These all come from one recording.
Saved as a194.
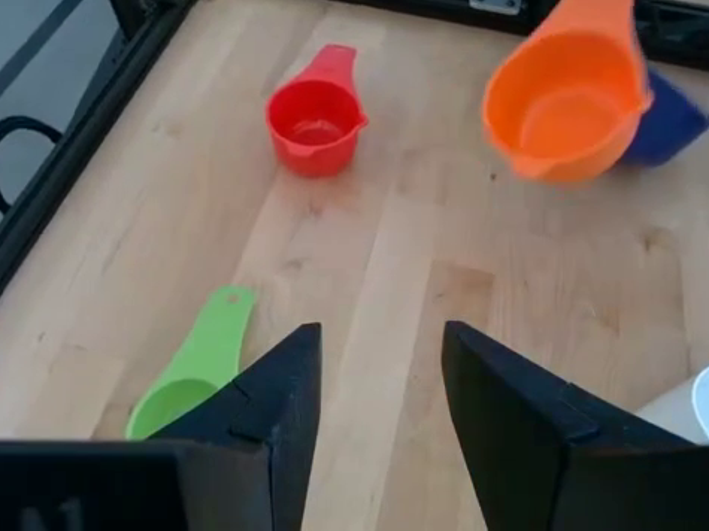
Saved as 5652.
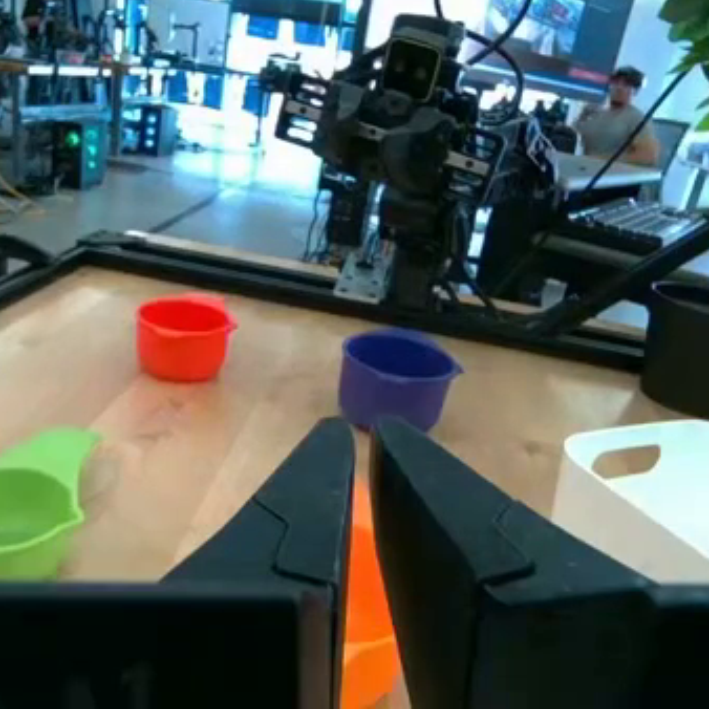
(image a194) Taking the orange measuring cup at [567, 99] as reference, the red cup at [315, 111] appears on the left side in the photo.
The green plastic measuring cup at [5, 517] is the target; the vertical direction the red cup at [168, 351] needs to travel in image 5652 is down.
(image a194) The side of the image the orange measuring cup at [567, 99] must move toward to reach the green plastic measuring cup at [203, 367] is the left.
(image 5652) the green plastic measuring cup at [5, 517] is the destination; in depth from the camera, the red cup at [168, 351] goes closer
